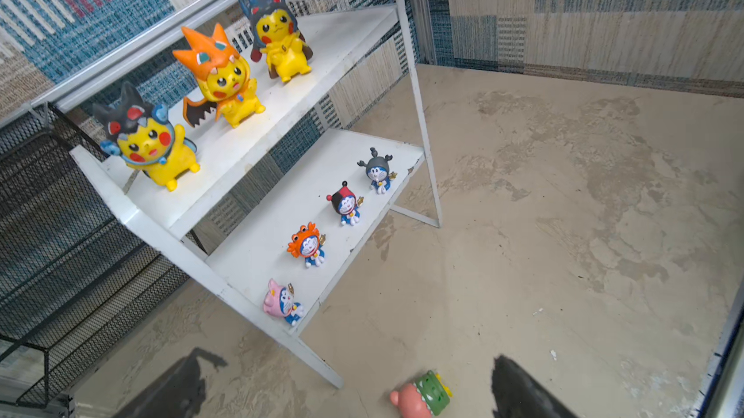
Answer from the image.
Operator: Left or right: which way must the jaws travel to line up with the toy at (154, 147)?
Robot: Left
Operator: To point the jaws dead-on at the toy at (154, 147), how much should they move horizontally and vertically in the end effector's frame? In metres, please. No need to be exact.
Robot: Left 0.12 metres, then up 0.03 metres
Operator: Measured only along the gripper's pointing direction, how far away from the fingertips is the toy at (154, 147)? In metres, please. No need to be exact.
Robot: Roughly 0.13 metres
